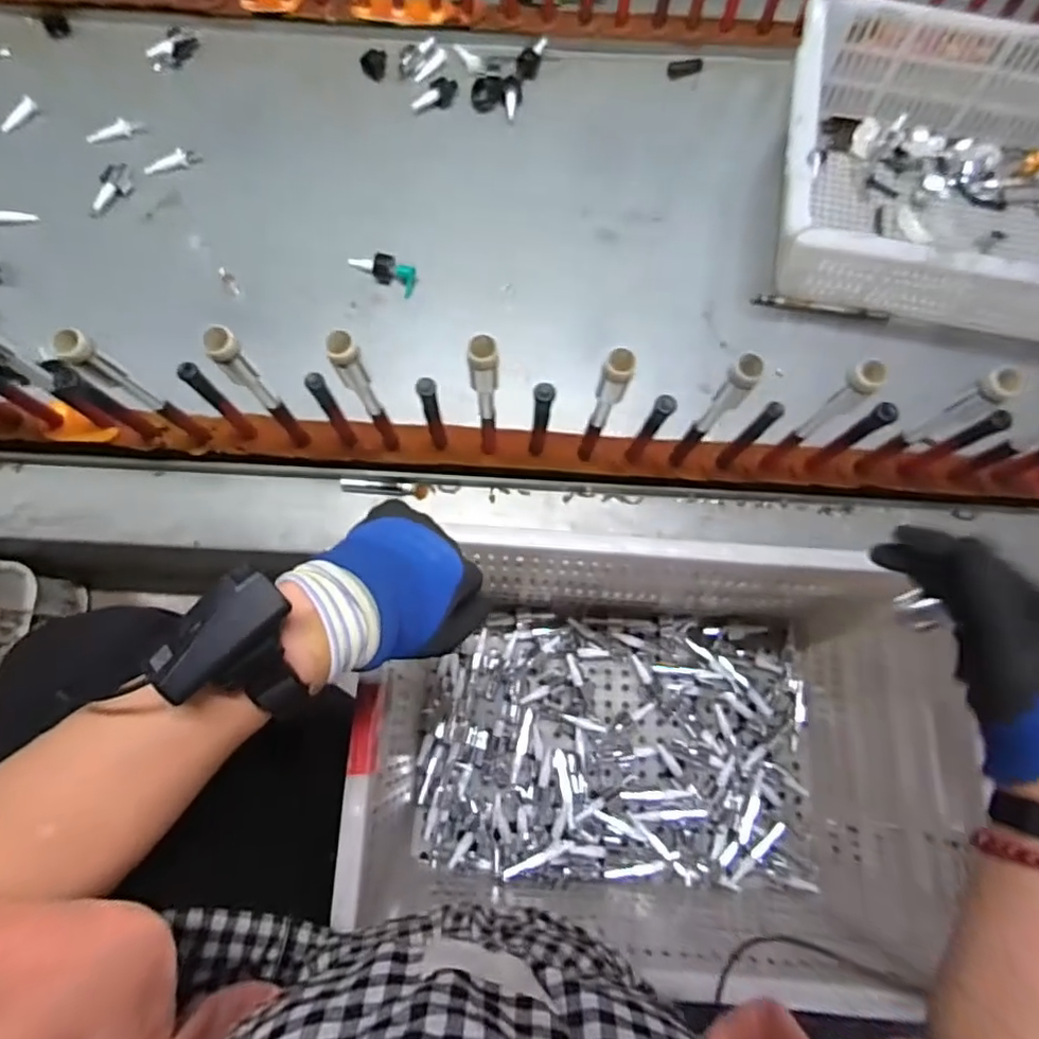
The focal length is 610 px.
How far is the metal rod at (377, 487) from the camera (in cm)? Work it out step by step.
Edge pixels: (339, 485), (414, 491)
Physical size ≈ 8.5 cm
Apparent size = √((414 − 339)² + (491 − 485)²) = 75 px
Distance = focal length × physical size ÷ apparent size = 610 × 8.5 ÷ 75 = 69.1 cm
